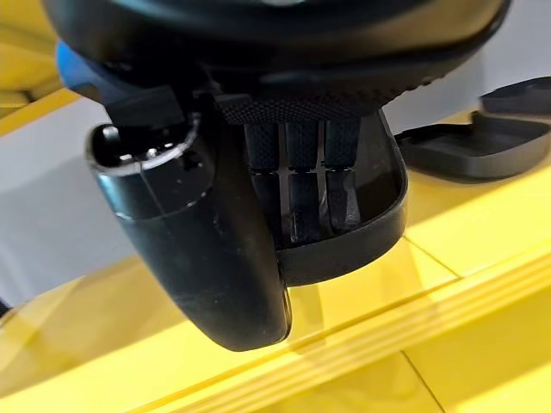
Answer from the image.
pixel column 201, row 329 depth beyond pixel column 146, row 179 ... 3.2 cm
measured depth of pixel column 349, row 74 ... 5.0 cm
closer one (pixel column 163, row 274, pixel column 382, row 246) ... pixel column 163, row 274
